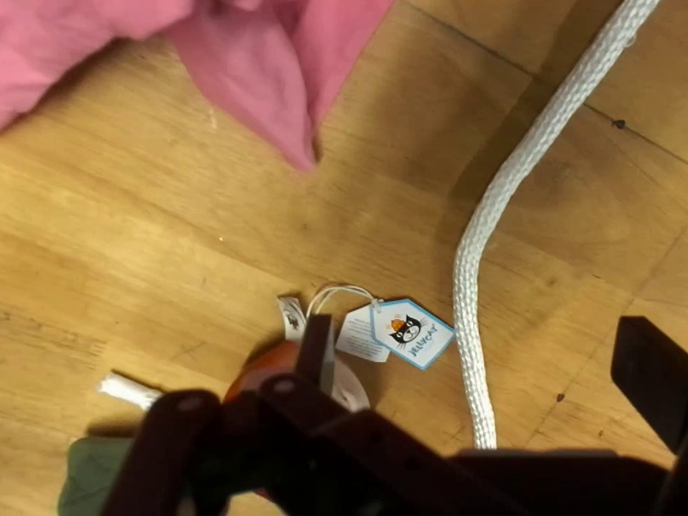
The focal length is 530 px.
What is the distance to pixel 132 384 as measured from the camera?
1.028ft

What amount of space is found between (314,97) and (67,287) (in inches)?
6.64

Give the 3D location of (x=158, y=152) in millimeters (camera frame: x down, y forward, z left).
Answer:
(-52, 265, 91)

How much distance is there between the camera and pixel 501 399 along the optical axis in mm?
320

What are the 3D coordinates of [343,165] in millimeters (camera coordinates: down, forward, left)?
(-47, 267, 0)

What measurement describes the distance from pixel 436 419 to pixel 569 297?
109mm

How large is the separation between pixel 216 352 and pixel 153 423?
0.683 feet

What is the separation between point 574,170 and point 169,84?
205 millimetres

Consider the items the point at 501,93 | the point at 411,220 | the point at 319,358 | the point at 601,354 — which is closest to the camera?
the point at 319,358

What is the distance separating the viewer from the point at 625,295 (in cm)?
29.3

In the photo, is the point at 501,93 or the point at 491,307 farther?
the point at 491,307

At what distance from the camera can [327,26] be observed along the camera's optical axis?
9.50 inches

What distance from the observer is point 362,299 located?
0.294 m

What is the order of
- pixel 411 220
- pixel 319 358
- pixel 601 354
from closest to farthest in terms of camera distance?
pixel 319 358 → pixel 411 220 → pixel 601 354

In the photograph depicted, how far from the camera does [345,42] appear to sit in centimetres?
24.4

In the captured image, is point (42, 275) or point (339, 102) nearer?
point (339, 102)

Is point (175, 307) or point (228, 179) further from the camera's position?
point (175, 307)

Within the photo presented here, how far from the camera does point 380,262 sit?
0.936 feet

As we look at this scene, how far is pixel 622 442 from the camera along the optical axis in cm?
33.5

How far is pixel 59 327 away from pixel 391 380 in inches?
7.47

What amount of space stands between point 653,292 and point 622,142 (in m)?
0.093

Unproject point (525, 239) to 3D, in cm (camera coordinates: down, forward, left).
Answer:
(-1.0, 28.1, -9.9)

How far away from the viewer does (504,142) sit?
0.857 feet
